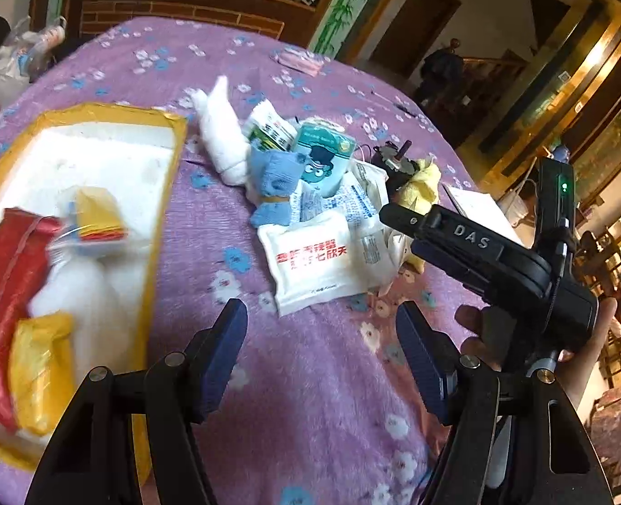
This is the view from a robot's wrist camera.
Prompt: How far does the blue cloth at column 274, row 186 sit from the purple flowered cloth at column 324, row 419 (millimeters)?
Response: 181 mm

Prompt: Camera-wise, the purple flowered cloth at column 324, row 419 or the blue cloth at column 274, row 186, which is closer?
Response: the purple flowered cloth

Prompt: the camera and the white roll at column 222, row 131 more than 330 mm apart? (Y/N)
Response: N

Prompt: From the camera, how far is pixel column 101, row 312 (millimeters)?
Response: 123 mm

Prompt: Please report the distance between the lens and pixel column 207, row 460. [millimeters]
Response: 128 mm

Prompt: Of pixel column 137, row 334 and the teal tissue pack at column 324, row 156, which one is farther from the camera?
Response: the teal tissue pack at column 324, row 156

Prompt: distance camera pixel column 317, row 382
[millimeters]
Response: 189 mm

